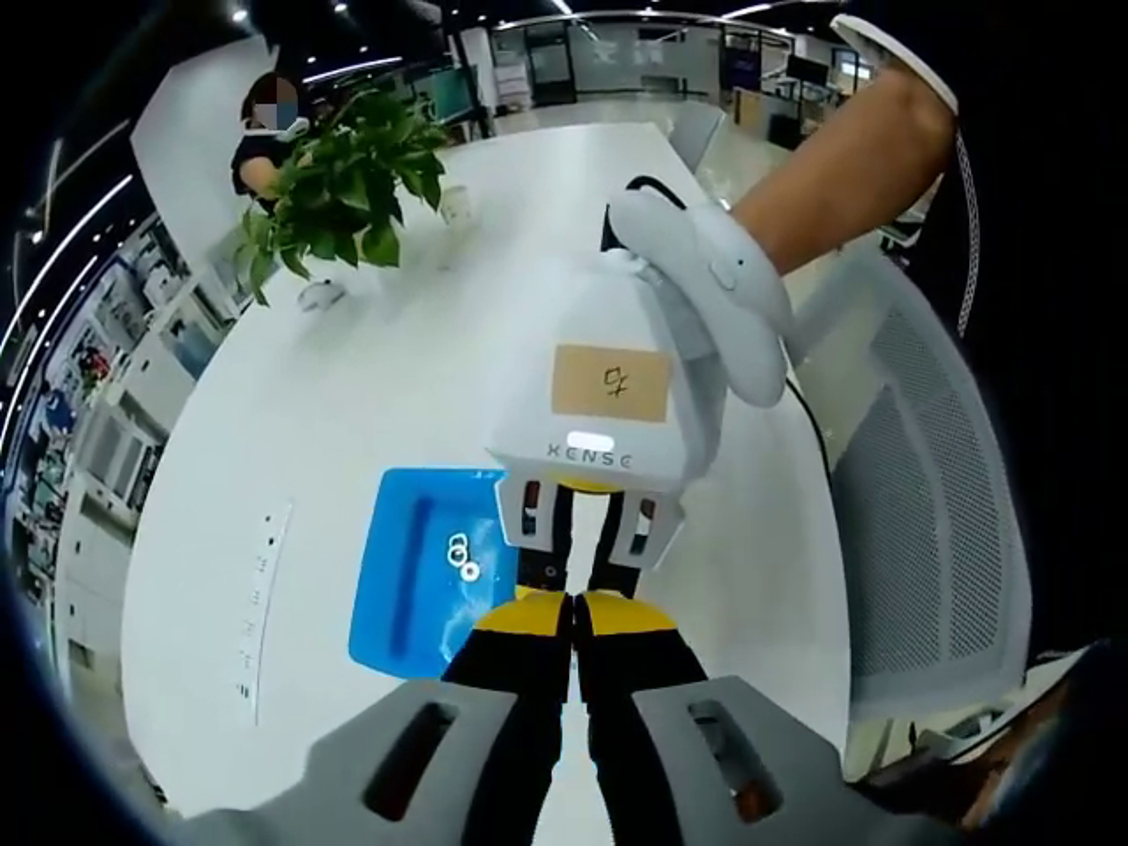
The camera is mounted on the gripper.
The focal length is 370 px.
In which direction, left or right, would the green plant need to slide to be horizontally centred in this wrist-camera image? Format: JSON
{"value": "right"}
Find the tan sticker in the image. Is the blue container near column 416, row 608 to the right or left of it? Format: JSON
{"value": "left"}
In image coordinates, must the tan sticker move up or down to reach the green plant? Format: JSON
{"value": "up"}
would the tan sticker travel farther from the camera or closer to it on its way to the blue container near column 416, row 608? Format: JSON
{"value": "farther"}
